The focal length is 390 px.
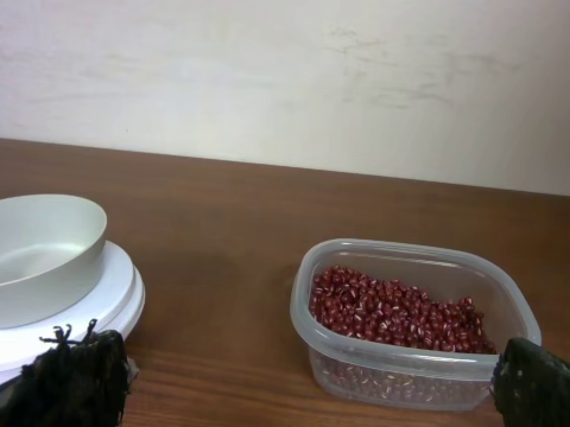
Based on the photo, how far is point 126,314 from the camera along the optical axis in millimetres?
305

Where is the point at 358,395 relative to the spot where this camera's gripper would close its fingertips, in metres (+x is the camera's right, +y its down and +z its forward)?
(0.043, 0.092, 0.168)

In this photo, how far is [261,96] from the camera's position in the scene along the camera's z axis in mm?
584

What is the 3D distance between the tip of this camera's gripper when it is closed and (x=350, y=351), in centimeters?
13.8

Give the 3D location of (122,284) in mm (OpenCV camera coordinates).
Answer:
(-128, 56, 317)

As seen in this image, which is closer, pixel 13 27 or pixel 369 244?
pixel 369 244

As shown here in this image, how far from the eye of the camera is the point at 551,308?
0.355 m

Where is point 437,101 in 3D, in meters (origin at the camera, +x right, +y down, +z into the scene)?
(0.223, -0.164, 0.544)

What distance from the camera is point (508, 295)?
0.264m

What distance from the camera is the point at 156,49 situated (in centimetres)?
57.7

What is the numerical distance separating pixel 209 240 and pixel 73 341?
19.3 cm

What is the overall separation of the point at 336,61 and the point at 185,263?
34.9 centimetres

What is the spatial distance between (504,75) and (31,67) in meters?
0.702

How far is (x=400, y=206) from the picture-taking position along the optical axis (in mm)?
528

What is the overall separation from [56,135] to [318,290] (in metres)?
0.589

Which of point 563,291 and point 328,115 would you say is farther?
point 328,115

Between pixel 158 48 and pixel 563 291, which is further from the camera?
pixel 158 48

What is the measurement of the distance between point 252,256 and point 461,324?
219mm

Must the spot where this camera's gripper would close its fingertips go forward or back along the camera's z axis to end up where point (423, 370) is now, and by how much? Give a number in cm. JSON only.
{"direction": "forward", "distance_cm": 12.0}

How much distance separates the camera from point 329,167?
24.49 inches

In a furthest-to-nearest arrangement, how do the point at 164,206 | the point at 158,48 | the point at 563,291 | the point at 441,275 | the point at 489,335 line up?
the point at 158,48, the point at 164,206, the point at 563,291, the point at 441,275, the point at 489,335

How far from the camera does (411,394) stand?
0.248 metres

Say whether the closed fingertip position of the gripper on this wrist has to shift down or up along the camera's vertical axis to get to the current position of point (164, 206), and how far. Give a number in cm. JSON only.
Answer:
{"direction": "up", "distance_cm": 4.3}

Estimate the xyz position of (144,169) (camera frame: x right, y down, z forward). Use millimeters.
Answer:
(-212, -68, 604)

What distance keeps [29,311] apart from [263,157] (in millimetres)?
421

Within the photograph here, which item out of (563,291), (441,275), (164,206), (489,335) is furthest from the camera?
(164,206)

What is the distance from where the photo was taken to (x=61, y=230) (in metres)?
0.341
